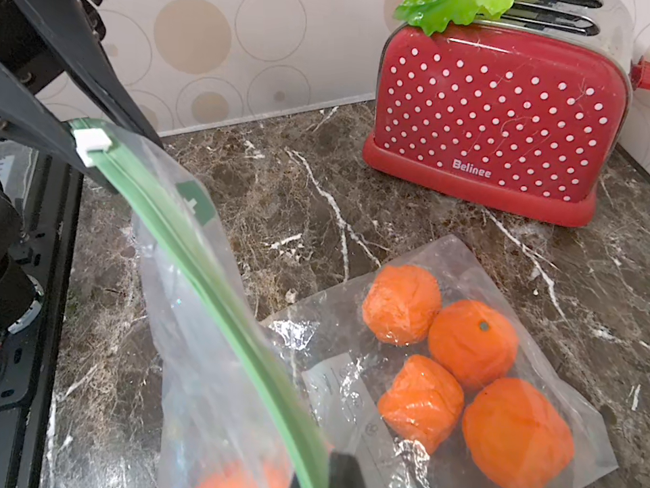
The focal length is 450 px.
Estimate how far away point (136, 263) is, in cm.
51.0
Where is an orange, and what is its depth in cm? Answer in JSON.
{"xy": [515, 427], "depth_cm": 32.7}
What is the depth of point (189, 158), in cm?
62.2
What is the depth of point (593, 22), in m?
0.44
